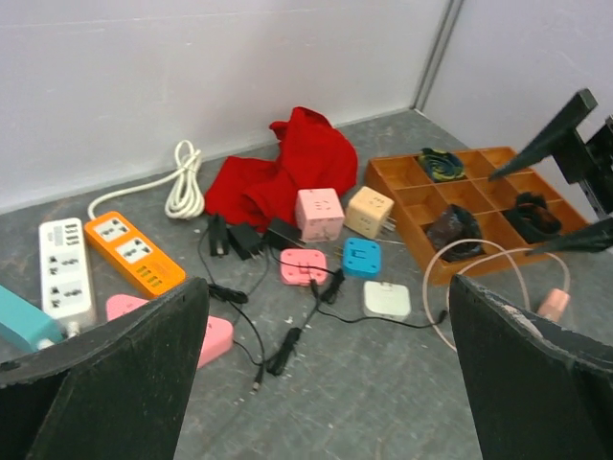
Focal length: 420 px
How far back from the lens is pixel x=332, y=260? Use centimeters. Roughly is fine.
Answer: 63 centimeters.
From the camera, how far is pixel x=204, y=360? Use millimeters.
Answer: 477 millimeters.
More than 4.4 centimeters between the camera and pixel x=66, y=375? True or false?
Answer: True.
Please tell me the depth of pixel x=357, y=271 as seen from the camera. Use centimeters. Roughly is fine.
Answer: 60 centimeters.
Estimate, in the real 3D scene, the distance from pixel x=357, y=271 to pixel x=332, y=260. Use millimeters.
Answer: 45 millimeters.
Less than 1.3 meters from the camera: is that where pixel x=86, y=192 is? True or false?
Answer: True.
